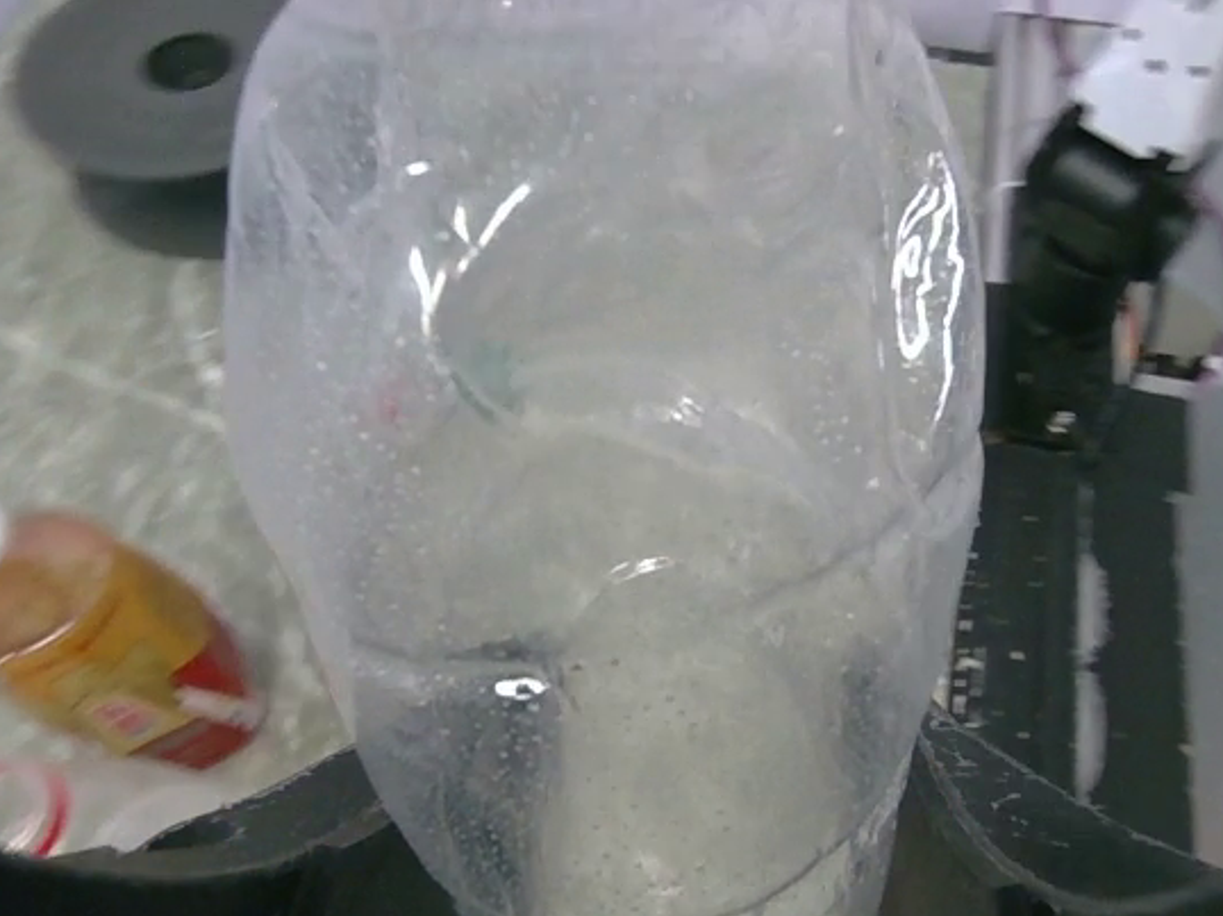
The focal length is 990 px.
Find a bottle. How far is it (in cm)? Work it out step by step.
Position in the image: (48, 608)
Opposite edges: (27, 706), (124, 547)
Span in pixels = sqrt((124 - 27)^2 + (706 - 547)^2) = 186 px
True span: about 6.7 cm
Depth = focal length * true span / span in pixels = 990 * 6.7 / 186 = 35.7 cm
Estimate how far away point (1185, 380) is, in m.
0.58
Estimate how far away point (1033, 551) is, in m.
0.53
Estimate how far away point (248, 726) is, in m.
0.46
